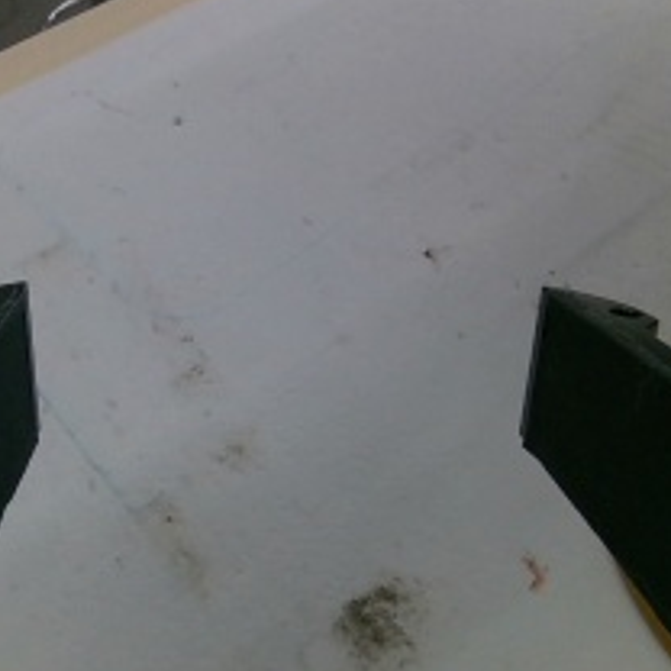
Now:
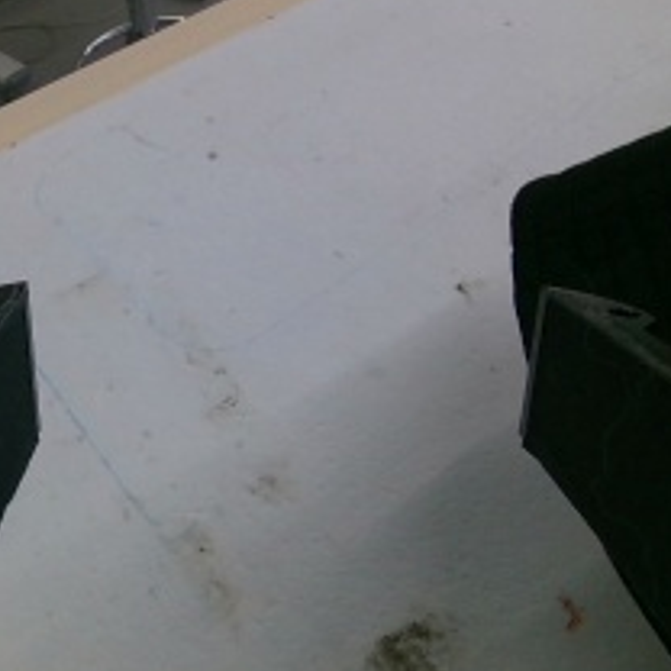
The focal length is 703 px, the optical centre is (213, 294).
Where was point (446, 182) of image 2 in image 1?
[415, 148]
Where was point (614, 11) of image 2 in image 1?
out of view
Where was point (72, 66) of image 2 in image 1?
[33, 30]
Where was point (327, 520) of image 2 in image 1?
[295, 488]
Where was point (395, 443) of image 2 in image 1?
[363, 410]
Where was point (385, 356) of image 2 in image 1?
[353, 323]
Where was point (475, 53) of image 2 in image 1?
[444, 17]
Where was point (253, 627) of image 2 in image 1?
[221, 595]
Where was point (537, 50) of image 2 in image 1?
[505, 15]
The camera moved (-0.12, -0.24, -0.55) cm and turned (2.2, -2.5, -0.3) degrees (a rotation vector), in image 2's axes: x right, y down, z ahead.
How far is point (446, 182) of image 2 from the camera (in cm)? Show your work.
Same point in image 1: (415, 148)
Lens distortion: small
With the camera's turn undone = (415, 148) rotated by (-2.2, 2.5, 0.3) degrees = (448, 175)
Shift in y = 175 - 182 = -7 px, too small to triangulate
Depth: about 35.7 cm
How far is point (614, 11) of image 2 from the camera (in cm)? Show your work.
Same point in image 1: out of view, so can't triangulate
Depth: about 44.0 cm
